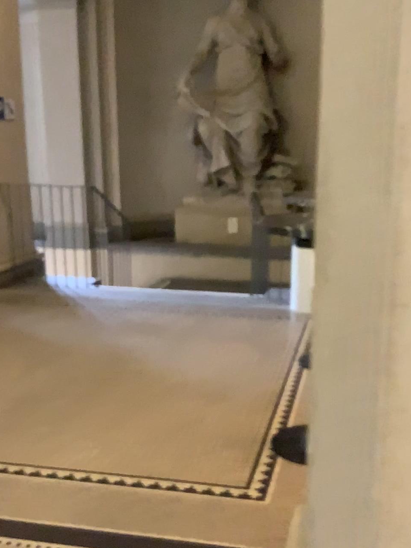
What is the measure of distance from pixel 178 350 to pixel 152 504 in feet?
6.67

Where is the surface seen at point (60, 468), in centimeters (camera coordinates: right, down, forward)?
(-66, 89, 315)

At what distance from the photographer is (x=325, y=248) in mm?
1625

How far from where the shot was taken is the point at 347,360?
1660 millimetres

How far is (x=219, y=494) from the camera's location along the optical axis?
2.89 metres

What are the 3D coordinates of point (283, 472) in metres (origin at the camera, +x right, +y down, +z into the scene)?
(0.35, 0.88, 3.01)

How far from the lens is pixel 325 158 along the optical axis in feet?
5.28

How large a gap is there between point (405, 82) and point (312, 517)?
109 centimetres

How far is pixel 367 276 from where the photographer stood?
5.28ft

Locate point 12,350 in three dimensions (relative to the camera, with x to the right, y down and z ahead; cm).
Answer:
(-134, 53, 485)

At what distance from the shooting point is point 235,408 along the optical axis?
3.80 m

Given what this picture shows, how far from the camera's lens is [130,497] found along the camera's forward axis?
2887 mm

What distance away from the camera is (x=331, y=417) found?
1.69 m

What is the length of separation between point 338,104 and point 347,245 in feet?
1.05

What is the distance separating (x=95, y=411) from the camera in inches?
150
